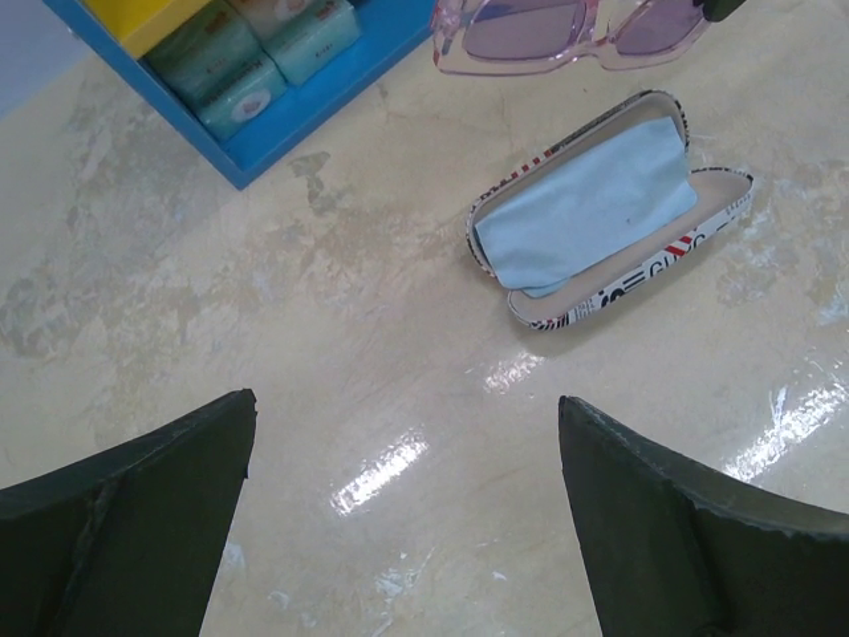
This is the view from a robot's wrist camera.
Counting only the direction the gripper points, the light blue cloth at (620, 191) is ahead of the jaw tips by 20.2 cm.
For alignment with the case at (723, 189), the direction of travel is right.
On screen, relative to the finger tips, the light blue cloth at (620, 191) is higher.
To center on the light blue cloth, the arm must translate right.
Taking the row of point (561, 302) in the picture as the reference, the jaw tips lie below it.
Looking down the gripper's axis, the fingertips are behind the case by 19.1 cm.
